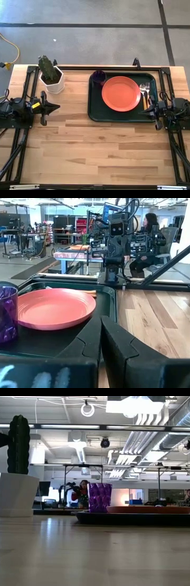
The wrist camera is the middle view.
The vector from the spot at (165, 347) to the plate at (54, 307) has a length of 0.3 m.
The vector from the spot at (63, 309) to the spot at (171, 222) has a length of 4.9 m.
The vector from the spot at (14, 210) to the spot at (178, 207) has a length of 4.6 m.
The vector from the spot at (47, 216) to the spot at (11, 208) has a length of 1.1 m.
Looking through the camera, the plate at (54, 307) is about 0.5 m away.
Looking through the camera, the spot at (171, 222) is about 4.6 m away.
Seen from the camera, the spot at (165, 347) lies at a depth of 0.4 m.
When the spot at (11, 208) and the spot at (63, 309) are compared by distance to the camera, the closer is the spot at (63, 309).
